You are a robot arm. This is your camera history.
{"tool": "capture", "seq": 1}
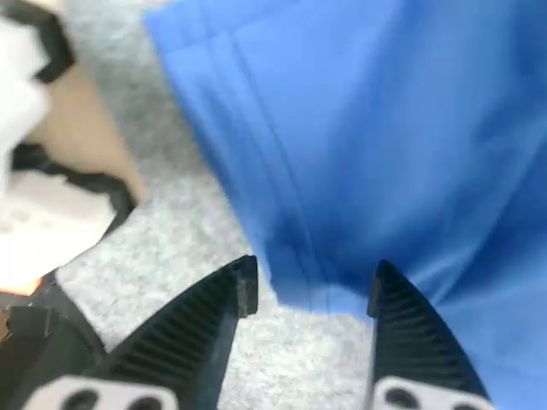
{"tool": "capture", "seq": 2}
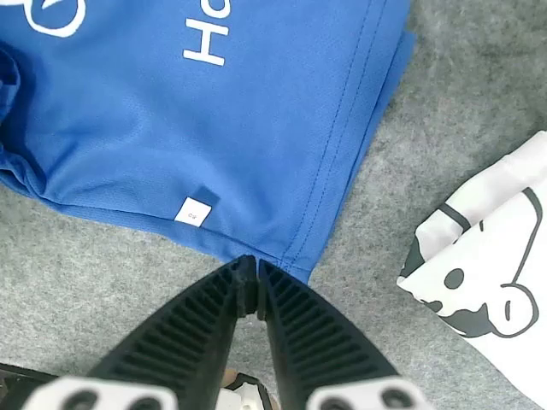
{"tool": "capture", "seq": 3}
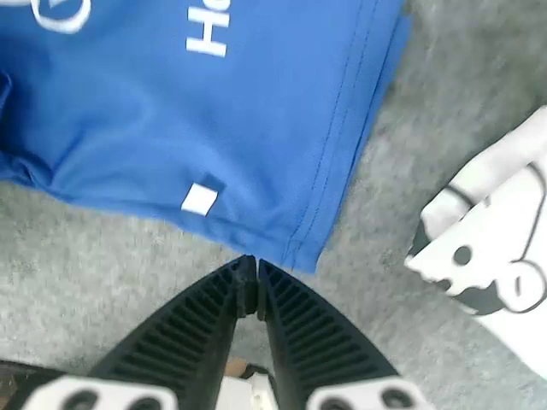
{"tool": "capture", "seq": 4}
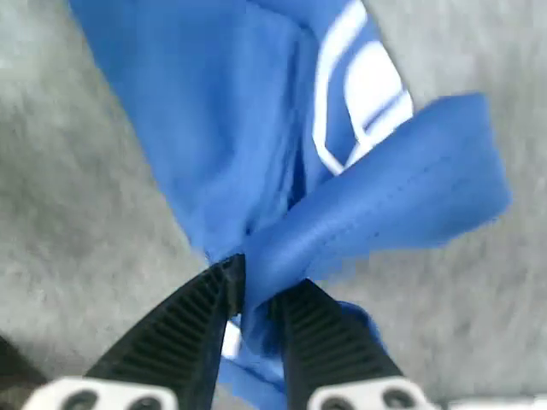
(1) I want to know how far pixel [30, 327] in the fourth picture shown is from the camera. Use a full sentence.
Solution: Relative to the camera, pixel [30, 327] in the fourth picture shown sits at a depth of 10 in.
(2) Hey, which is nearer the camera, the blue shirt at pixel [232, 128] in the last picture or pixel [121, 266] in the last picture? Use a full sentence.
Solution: Depth-wise, of the blue shirt at pixel [232, 128] in the last picture and pixel [121, 266] in the last picture, the nearer is the blue shirt at pixel [232, 128] in the last picture.
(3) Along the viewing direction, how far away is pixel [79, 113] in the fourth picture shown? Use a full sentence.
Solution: As far as I can tell, pixel [79, 113] in the fourth picture shown is 8 in from the camera.
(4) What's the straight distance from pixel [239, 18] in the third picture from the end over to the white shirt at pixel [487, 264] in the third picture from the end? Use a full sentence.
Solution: In the real scene, pixel [239, 18] in the third picture from the end and the white shirt at pixel [487, 264] in the third picture from the end are separated by 7 in, point to point.
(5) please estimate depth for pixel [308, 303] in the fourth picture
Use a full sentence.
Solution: The distance from the camera to pixel [308, 303] in the fourth picture is 4 in.
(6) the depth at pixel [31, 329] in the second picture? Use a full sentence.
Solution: Measured from the camera, pixel [31, 329] in the second picture is 10 in away.
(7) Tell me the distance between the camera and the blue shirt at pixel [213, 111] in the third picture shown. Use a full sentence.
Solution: The distance from the camera to the blue shirt at pixel [213, 111] in the third picture shown is 8 in.
